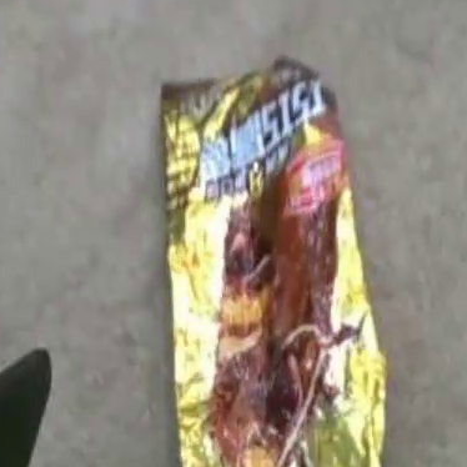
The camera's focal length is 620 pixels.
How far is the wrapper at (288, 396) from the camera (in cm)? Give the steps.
Physical span ≈ 6.9 cm
Endpoints: (174, 402), (385, 392)
Apparent span = √((385 − 174)² + (402 − 392)²) = 211 px
Distance from the camera = focal length × physical span / apparent span = 620 × 6.9 / 211 = 20.3 cm
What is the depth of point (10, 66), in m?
0.285
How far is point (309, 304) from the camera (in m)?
0.210
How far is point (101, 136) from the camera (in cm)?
26.4
